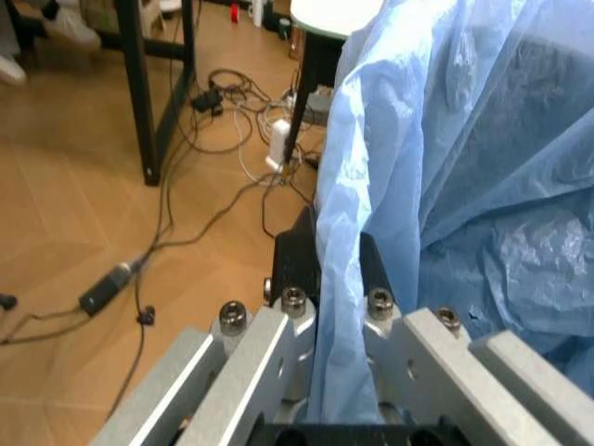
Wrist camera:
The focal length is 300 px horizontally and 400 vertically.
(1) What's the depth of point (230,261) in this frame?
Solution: 1.072 meters.
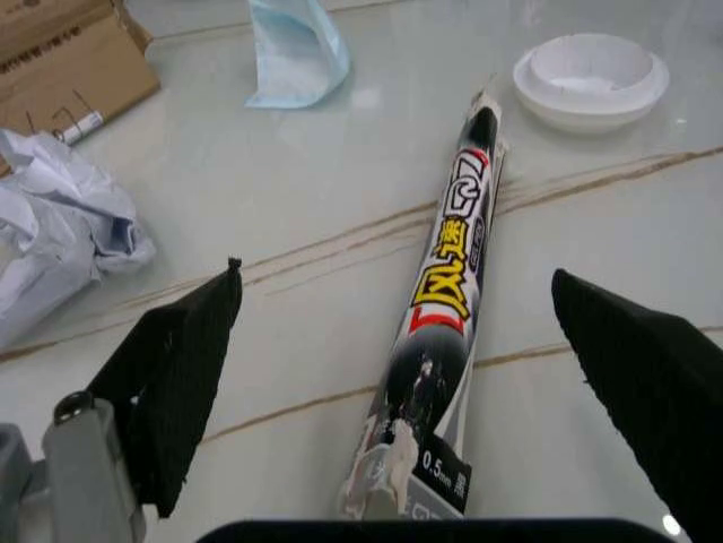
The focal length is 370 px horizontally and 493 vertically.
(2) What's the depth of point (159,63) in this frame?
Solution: 0.411 meters.
